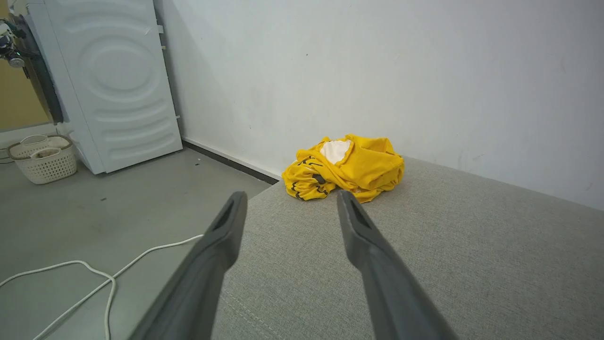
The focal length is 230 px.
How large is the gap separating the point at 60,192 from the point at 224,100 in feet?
3.161

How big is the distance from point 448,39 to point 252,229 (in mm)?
617

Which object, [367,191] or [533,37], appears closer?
[367,191]

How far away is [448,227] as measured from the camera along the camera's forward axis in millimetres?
308

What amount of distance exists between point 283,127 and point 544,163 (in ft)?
2.675

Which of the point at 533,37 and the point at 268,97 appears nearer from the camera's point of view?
the point at 533,37

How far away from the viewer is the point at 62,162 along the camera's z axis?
1.214 meters

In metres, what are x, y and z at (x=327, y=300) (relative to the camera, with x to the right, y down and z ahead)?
(0.029, 0.146, 0.247)

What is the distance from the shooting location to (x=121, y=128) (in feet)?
4.070

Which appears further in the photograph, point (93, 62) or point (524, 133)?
point (93, 62)

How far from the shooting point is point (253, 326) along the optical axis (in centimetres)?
24.1

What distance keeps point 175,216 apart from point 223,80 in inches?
26.35

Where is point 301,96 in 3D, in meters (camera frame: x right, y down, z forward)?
(0.003, -0.257, 0.878)

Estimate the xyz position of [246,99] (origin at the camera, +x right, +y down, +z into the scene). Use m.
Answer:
(-0.254, -0.301, 1.083)

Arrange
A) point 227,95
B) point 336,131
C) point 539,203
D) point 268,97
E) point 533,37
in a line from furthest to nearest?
point 227,95
point 268,97
point 336,131
point 533,37
point 539,203

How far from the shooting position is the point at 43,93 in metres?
1.041

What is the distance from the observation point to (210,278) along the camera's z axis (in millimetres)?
65

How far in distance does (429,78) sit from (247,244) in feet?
1.967

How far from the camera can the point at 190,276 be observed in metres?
0.062

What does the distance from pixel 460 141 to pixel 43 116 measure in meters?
1.842

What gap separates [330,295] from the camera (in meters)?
0.251

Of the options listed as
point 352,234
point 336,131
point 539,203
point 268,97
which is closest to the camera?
point 352,234

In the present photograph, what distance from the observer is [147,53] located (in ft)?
4.021
